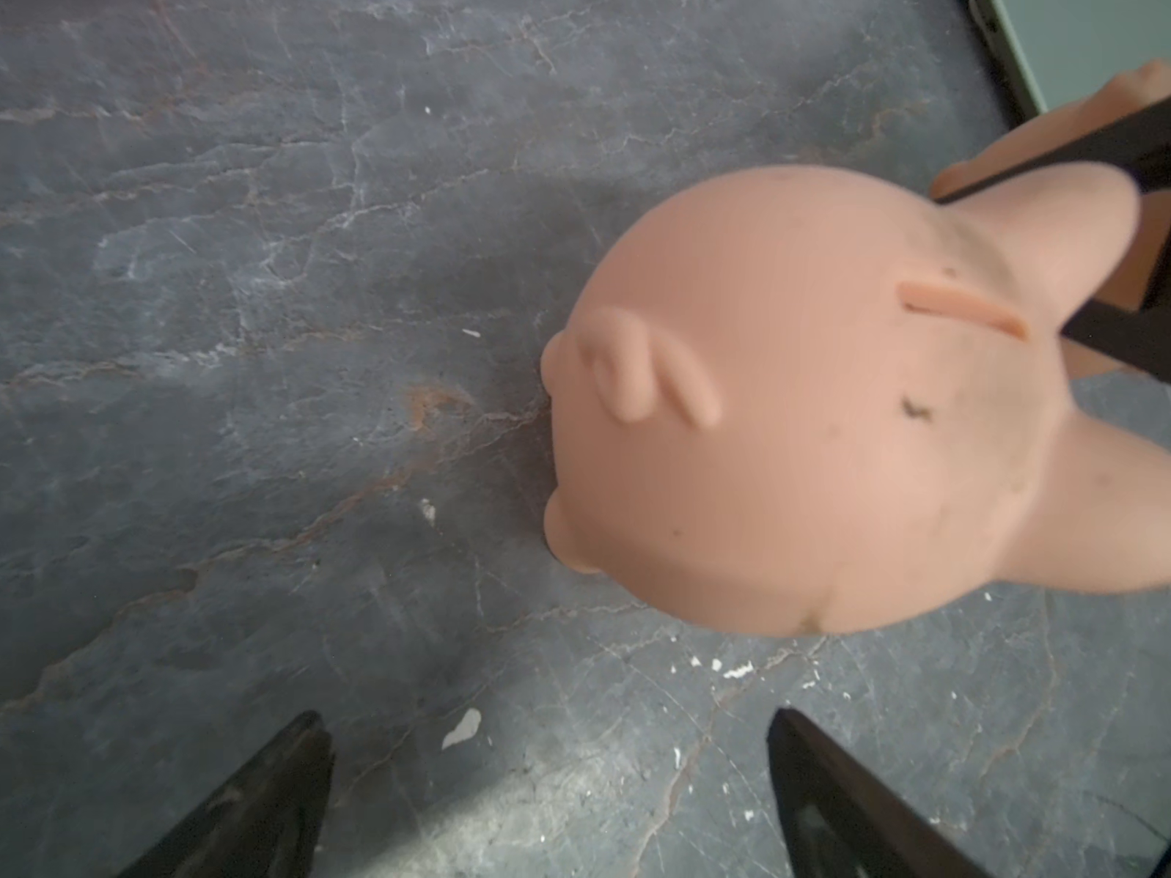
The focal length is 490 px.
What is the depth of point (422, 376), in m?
0.143
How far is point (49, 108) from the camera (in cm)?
11.7
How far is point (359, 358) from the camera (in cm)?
13.6
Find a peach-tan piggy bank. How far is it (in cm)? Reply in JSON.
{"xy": [827, 445], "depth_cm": 7.7}
